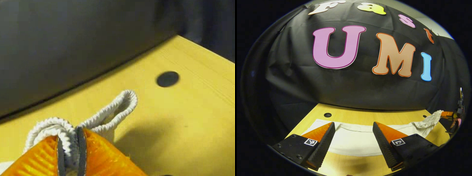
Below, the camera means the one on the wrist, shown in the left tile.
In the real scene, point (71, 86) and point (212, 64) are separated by 40.4 cm, point to point.
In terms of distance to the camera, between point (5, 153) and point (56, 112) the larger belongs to point (56, 112).
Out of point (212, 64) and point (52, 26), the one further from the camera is point (212, 64).
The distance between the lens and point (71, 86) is 55.9 cm.
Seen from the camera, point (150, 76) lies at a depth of 52.5 cm.
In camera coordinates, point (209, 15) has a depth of 51.4 cm.
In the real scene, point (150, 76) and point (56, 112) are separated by 27.8 cm, point to point.
